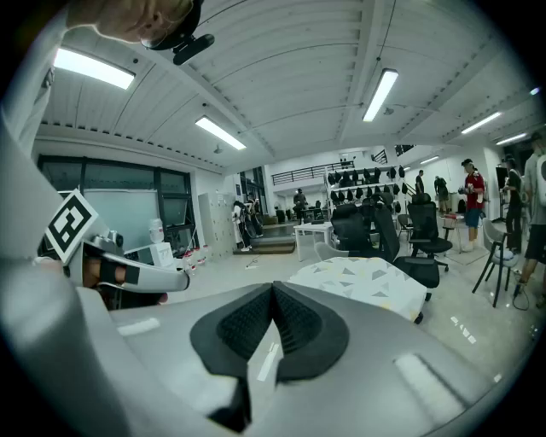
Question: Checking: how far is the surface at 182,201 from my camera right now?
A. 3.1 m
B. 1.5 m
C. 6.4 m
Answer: A

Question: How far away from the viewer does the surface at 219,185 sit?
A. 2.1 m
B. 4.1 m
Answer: B

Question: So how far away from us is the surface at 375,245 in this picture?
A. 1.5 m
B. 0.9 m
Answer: A

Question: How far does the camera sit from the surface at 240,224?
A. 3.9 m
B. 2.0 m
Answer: A

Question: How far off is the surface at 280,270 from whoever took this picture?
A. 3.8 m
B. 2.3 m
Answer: B

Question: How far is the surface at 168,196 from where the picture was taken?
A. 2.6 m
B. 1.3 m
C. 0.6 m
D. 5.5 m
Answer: A

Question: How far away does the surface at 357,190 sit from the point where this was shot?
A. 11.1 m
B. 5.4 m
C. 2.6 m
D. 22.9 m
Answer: C

